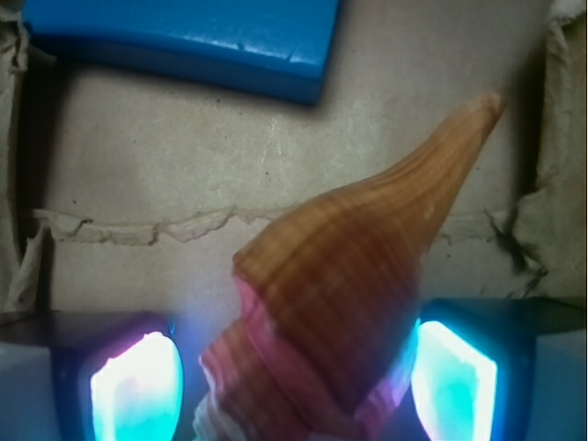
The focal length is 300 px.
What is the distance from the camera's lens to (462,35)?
6.1 centimetres

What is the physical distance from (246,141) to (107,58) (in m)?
0.03

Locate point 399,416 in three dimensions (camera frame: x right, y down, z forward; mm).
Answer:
(28, 44, 67)

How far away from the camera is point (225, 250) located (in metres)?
0.07

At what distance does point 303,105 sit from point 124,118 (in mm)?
40

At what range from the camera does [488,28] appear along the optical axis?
2.39 inches

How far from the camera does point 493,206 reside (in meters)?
0.06

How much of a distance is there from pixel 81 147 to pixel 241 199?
38 mm

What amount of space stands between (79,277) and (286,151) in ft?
0.18

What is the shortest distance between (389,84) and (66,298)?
8.6cm

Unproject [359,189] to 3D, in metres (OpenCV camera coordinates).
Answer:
(0.017, -0.007, 0.063)

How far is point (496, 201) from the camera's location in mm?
63

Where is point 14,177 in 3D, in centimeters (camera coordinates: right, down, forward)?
(-5.6, -1.0, 5.9)

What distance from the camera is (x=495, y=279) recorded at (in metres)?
0.06

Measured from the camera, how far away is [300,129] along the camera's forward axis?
0.06m

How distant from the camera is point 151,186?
66mm

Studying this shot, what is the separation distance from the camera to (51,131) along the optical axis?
6.5 cm

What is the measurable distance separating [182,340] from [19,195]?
0.164 feet
